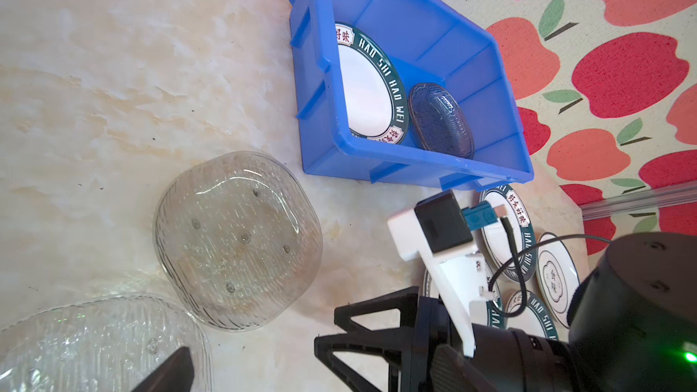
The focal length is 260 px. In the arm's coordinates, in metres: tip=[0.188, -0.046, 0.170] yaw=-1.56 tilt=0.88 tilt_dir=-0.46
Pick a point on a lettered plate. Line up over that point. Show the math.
Lettered plate: pixel (373, 87)
Going straight down, the gripper lands at: (222, 321)
Offset right in the picture ≈ 0.187 m
Offset up in the picture ≈ 0.294 m
Picture right, in the arm's axes = (cos(yaw), sin(yaw)) = (cos(-1.56), sin(-1.56)) = (0.011, -1.000)
Picture up, in the arm's axes = (-sin(yaw), cos(yaw)) = (1.000, 0.011)
Move = offset right · picture right + offset up · picture up = 0.187 · (0.011, -1.000) + 0.294 · (1.000, 0.011) = (0.296, -0.184) m
New position = tip + move = (0.188, -0.046) + (0.296, -0.184) = (0.484, -0.230) m
Distance to move = √(0.296² + (-0.184)²) = 0.349 m
Already lined up (within 0.02 m)? 0.349 ≥ 0.02, so no
